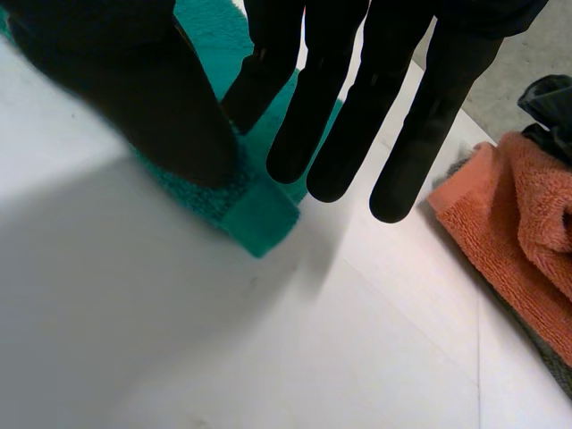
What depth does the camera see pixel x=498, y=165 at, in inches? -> 10.3
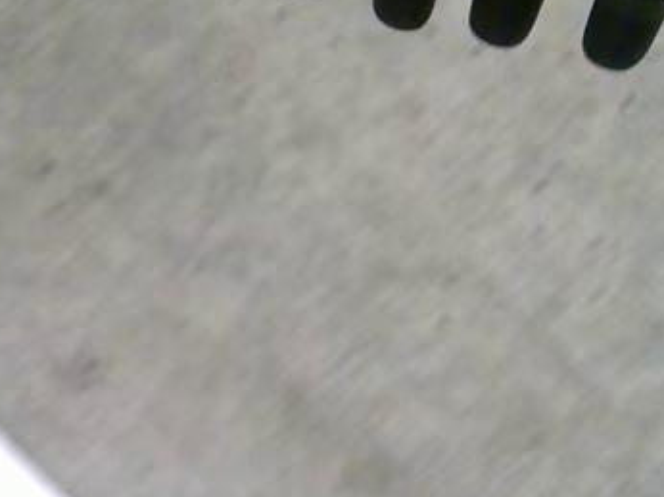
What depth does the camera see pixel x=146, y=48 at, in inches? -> 19.6
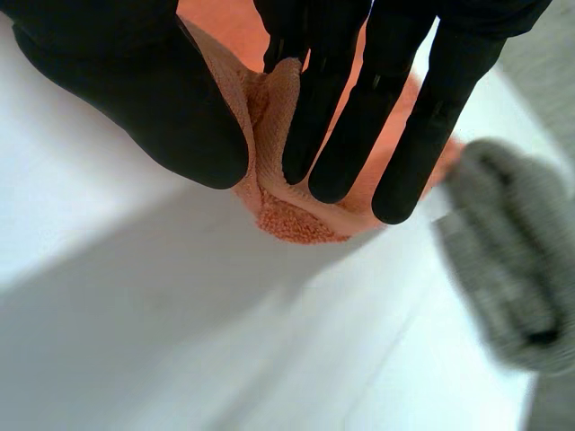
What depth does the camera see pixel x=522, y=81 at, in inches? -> 22.8
